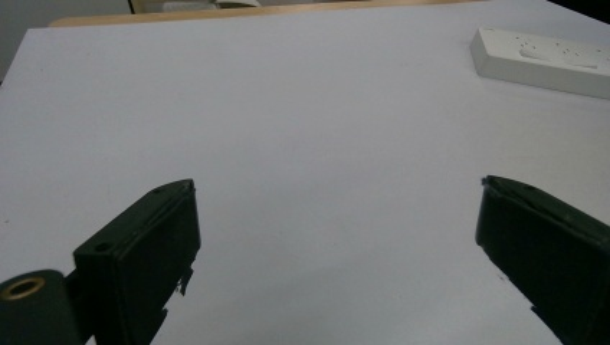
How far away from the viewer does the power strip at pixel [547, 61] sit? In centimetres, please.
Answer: Roughly 32.2 centimetres.
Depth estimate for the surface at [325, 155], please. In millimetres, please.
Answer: Roughly 231 millimetres.
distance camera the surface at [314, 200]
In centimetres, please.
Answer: Roughly 20.0 centimetres.
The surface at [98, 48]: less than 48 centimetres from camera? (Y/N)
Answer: Y.
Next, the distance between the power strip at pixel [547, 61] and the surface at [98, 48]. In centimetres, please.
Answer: Roughly 47.0 centimetres.
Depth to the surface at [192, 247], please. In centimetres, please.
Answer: Roughly 8.5 centimetres.
